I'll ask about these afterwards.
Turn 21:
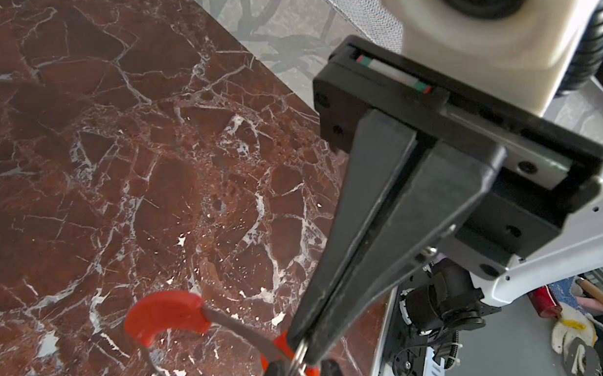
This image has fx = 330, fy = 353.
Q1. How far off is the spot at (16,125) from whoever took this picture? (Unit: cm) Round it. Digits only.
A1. 38

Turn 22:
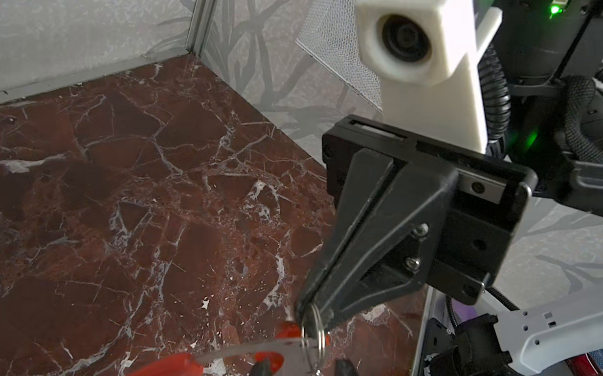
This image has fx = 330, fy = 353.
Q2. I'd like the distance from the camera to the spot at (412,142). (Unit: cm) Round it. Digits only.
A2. 16

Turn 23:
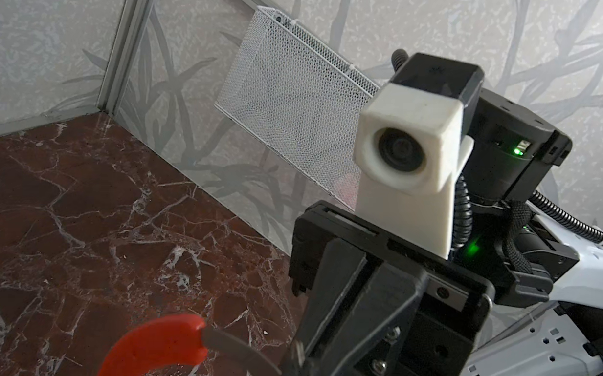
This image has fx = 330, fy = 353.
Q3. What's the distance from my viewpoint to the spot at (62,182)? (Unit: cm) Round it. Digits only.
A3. 54

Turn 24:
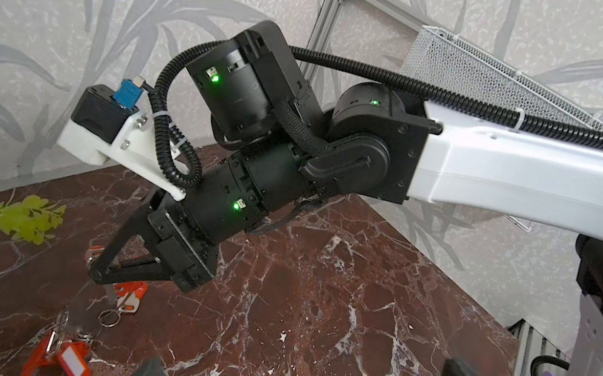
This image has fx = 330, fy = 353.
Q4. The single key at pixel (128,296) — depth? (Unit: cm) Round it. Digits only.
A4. 43

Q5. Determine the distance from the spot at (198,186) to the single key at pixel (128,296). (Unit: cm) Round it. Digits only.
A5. 26

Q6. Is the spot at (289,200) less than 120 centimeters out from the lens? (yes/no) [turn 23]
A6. Yes.

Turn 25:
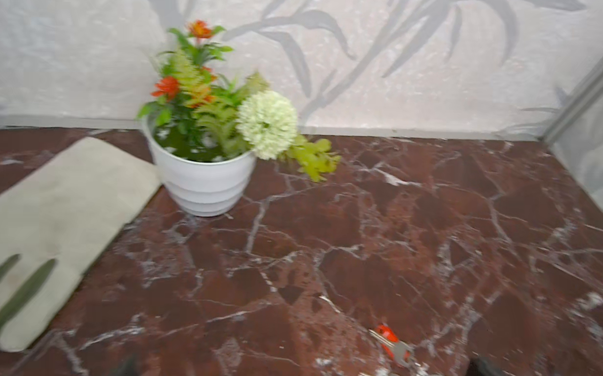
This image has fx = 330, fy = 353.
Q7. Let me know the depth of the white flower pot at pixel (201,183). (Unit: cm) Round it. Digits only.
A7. 36

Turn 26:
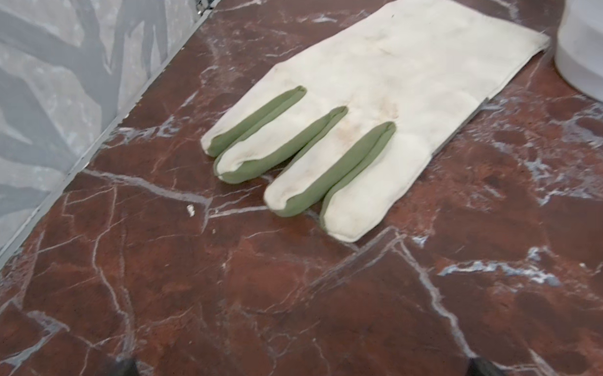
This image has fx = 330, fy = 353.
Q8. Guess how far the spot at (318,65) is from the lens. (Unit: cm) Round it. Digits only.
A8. 26

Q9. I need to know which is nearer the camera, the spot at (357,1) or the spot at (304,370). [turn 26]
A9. spot at (304,370)

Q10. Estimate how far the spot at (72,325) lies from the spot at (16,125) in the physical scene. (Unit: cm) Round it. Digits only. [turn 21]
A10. 23

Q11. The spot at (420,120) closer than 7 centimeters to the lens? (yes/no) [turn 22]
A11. No.

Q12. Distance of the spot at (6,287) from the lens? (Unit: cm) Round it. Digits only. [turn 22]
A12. 35

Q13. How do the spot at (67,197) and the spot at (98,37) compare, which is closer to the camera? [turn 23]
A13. spot at (67,197)

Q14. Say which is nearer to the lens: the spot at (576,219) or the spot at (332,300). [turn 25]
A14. spot at (332,300)

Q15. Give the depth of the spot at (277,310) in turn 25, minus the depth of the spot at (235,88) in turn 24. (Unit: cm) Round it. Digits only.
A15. 15

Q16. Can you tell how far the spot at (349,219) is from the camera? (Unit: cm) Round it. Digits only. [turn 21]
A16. 11

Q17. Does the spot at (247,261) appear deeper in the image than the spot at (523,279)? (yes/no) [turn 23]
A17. Yes.

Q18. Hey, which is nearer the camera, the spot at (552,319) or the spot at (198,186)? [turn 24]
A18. spot at (198,186)

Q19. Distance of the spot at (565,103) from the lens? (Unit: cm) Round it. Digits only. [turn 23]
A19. 56

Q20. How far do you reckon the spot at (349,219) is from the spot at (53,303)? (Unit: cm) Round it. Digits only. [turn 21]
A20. 35

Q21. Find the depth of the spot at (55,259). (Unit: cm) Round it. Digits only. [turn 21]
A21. 34

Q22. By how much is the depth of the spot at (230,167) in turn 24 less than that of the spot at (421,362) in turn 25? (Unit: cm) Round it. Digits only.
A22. 12

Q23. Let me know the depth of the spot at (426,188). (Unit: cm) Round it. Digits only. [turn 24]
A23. 23

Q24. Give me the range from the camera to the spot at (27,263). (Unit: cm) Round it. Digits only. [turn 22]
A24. 37

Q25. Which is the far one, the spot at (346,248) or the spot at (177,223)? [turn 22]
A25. spot at (177,223)

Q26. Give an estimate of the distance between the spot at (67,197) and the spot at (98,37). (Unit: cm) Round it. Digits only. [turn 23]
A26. 32

